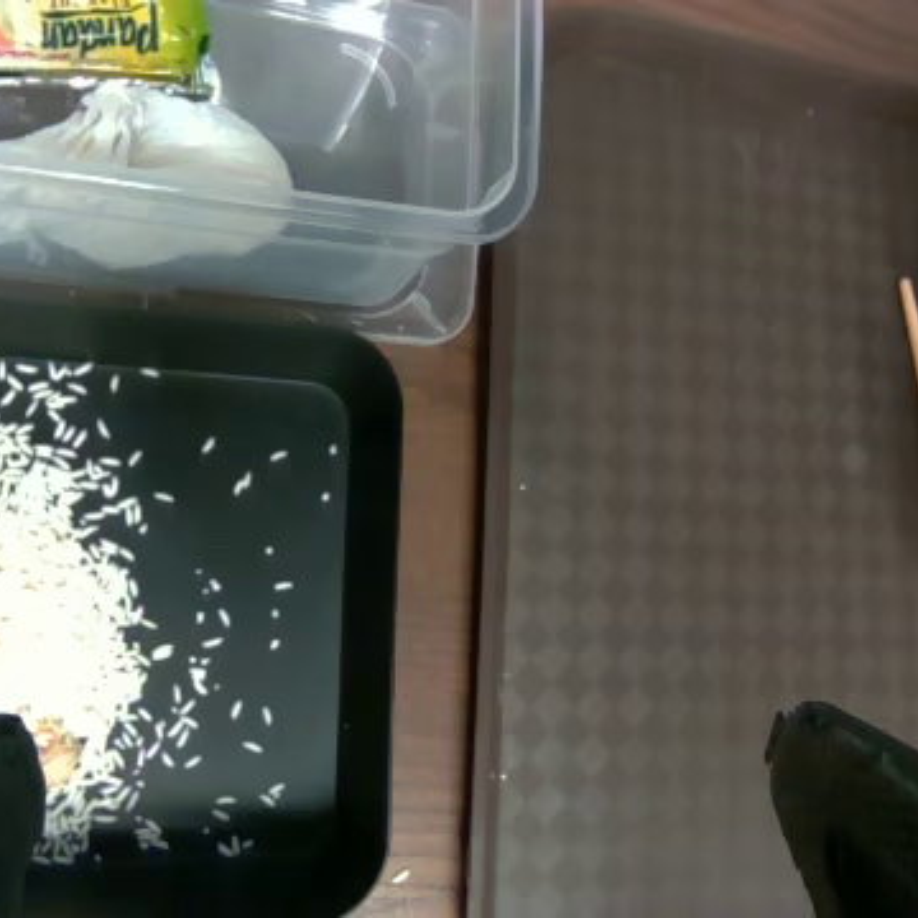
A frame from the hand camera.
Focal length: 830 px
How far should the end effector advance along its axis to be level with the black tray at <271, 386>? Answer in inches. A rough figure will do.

8

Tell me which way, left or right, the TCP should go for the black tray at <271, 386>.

left

